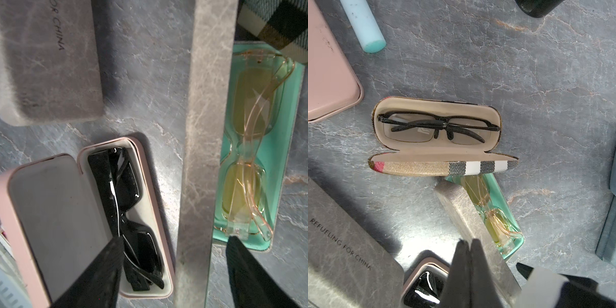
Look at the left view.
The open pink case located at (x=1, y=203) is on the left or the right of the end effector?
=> Left
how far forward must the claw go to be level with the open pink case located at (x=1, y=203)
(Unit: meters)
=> Roughly 0.020 meters
